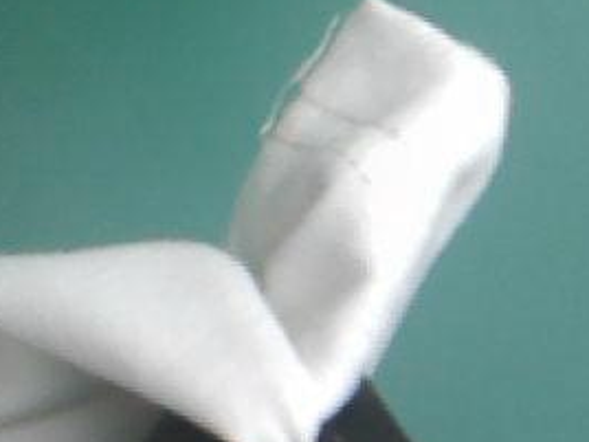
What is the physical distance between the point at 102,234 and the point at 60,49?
61 mm

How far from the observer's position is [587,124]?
36.2 cm

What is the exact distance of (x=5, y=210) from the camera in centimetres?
29.8

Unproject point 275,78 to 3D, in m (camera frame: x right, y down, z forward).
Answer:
(-0.006, -0.045, 0.338)

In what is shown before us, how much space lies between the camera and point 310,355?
0.114 meters

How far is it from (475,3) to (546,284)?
103 mm

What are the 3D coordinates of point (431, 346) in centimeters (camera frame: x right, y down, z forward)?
(3.9, 3.5, 31.4)

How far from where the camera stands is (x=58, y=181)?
306mm

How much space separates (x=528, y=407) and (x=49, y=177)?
0.150 m

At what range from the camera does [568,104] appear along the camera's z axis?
0.363m

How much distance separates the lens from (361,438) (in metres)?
0.098

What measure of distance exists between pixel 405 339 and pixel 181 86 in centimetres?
10.1

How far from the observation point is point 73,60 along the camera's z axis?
0.323 metres

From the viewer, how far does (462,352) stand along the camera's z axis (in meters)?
0.316

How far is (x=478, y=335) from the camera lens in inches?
12.57

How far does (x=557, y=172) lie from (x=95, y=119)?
147 millimetres

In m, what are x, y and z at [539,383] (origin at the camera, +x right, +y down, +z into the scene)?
(0.070, 0.046, 0.318)
